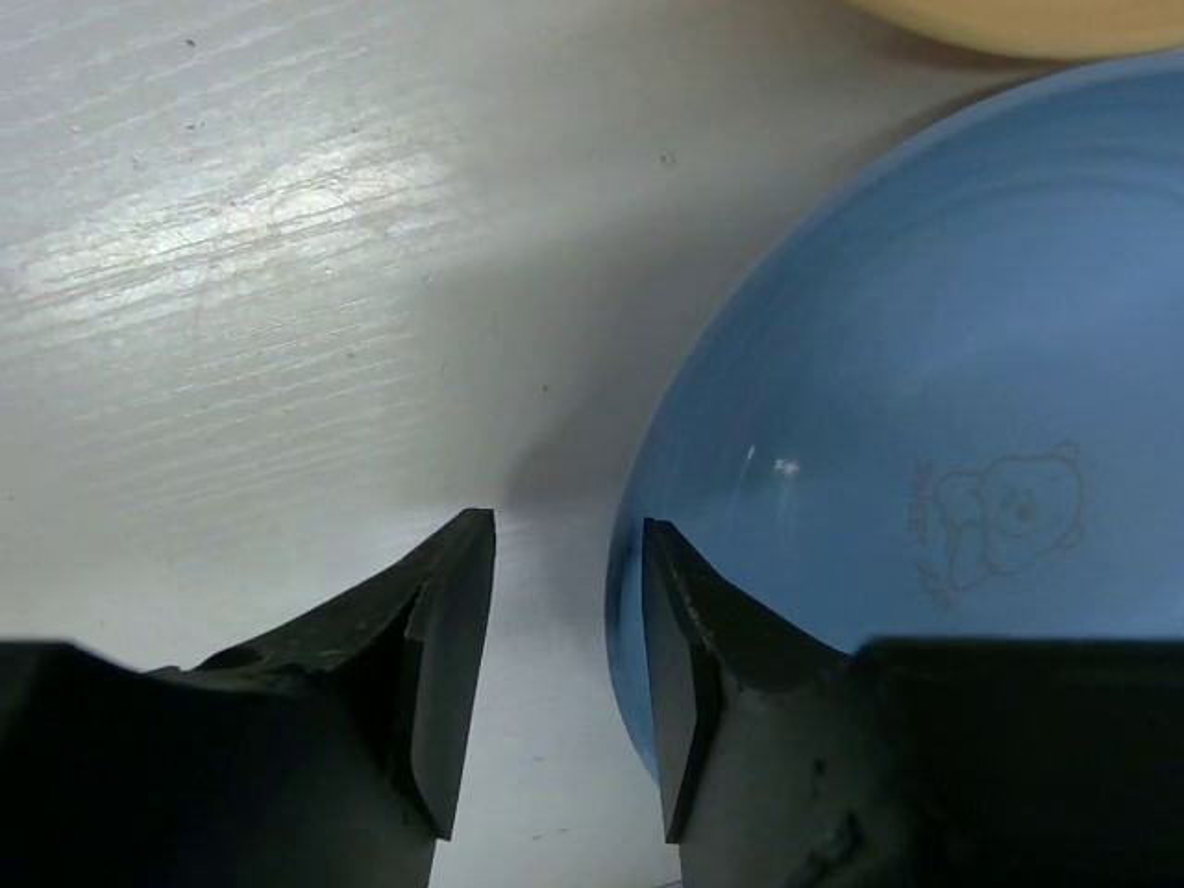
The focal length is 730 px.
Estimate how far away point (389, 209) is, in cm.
13.9
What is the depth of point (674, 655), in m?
0.084
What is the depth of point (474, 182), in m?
0.139
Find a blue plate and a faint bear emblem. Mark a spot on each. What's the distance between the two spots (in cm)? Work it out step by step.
Blue plate: pixel (918, 435), depth: about 16.3 cm
Faint bear emblem: pixel (1012, 513), depth: about 17.5 cm
Offset across the image: about 3.4 cm
Depth offset = 17.5 - 16.3 = 1.2 cm
Total distance = sqrt(offset across the image^2 + depth offset^2) = sqrt(3.4^2 + 1.2^2) = 3.6 cm
